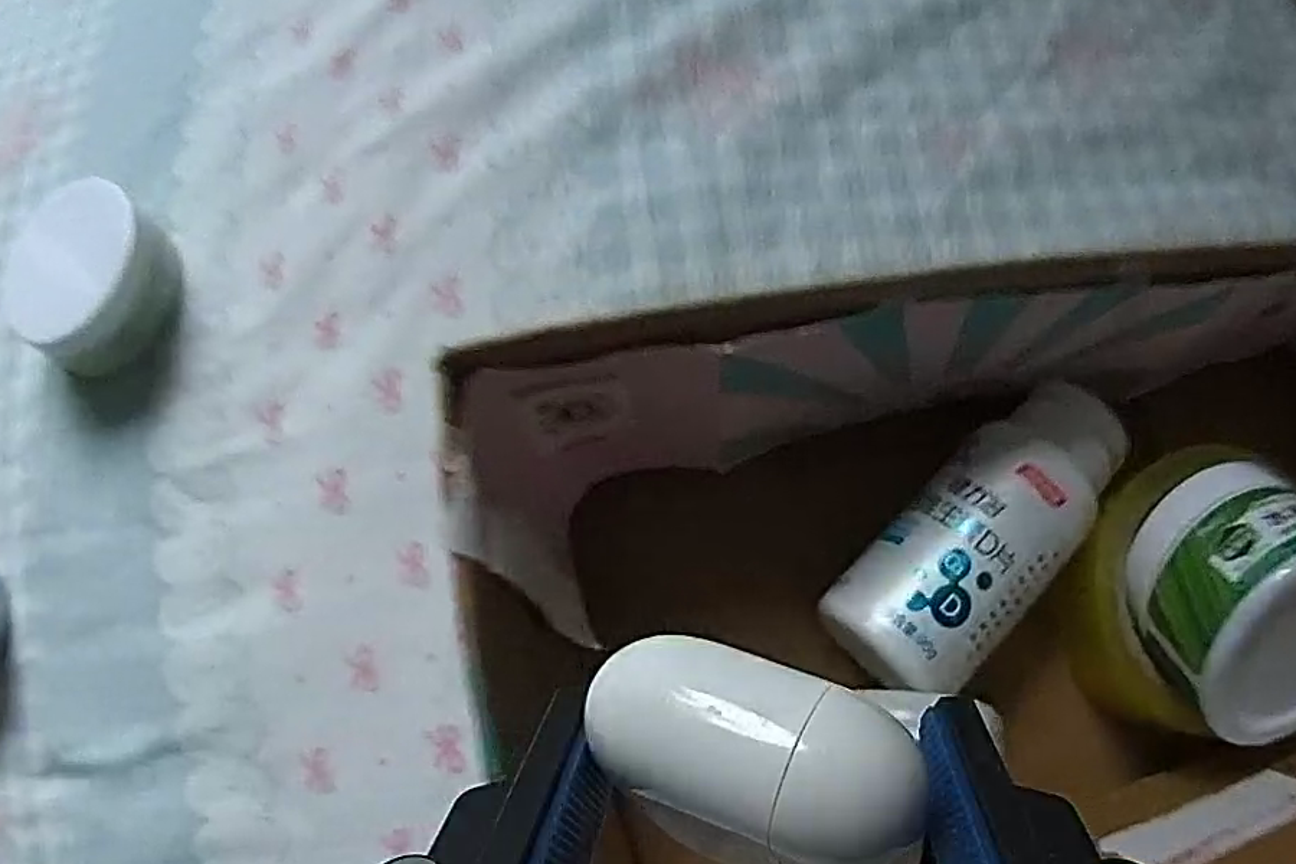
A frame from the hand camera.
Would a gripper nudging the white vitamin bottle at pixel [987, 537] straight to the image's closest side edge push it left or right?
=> right
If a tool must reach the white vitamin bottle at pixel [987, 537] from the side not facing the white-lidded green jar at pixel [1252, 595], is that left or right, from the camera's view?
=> left
